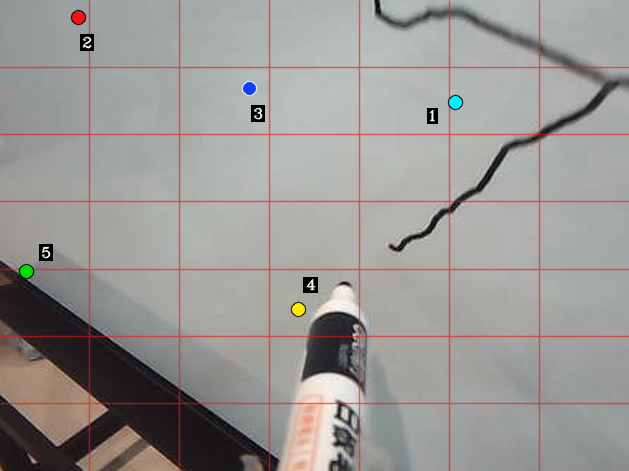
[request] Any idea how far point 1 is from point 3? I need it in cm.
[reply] The 3D distance between point 1 and point 3 comes to 9.0 centimetres.
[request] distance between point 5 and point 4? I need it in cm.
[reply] From point 5 to point 4 it is 36.2 centimetres.
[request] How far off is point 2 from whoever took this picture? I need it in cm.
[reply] The camera is separated from point 2 by 30.4 centimetres.
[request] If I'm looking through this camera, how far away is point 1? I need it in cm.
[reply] Point 1 sits 17.6 centimetres from the camera.
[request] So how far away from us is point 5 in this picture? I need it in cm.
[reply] From the look of it, point 5 is 56.2 centimetres from the camera.
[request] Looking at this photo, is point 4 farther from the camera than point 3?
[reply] yes
